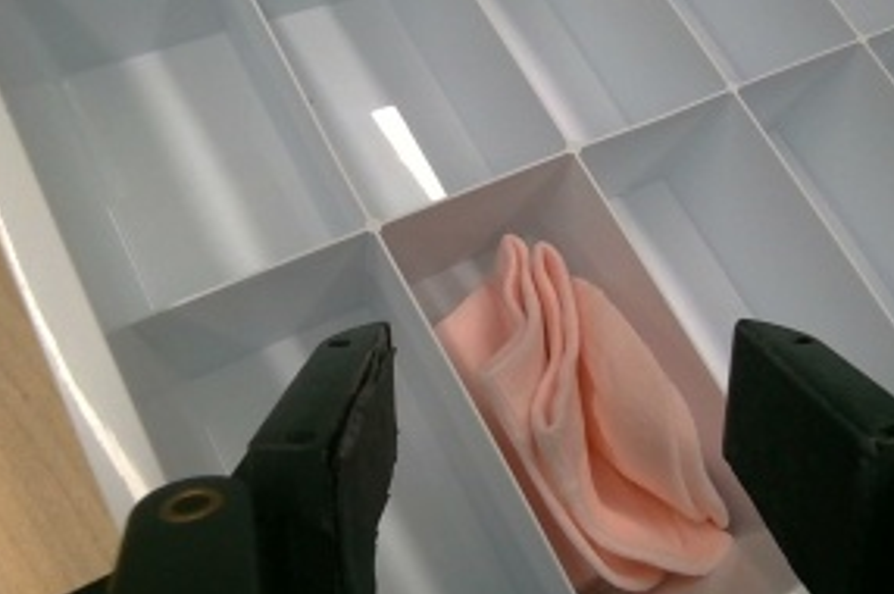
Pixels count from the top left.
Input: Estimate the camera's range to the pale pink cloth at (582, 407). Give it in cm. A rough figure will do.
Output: 17 centimeters.
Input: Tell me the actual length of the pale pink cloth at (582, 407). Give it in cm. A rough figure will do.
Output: My estimate is 9 centimeters.
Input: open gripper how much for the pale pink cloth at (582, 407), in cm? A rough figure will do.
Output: About 4 centimeters.
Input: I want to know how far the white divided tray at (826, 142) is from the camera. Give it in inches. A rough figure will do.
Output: About 10 inches.
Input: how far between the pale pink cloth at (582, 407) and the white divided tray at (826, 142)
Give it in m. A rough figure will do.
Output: Estimated: 0.15 meters.
